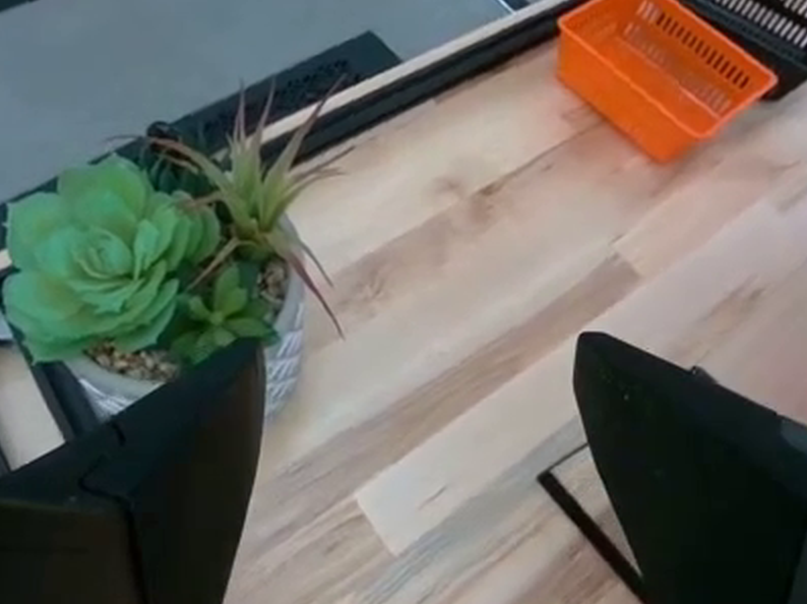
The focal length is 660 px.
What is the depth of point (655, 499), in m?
0.083
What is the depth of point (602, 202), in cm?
52.4
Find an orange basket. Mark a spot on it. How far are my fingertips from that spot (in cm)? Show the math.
Where the fingertips would meet: pixel (421, 365), depth ≈ 11.0 cm
Orange basket: pixel (663, 74), depth ≈ 59.0 cm
Forward = object depth - fingertip depth = 59.0 - 11.0 = 48.0 cm
Right of the fingertips ≈ 26.3 cm
Down from the fingertips ≈ -17.8 cm
Straight-line distance = sqrt(forward^2 + right^2 + down^2) = sqrt(48.0^2 + 26.3^2 + (-17.8)^2) = 57.6 cm
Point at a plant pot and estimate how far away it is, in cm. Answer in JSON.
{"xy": [112, 389], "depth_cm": 30.6}
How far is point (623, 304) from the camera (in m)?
0.481
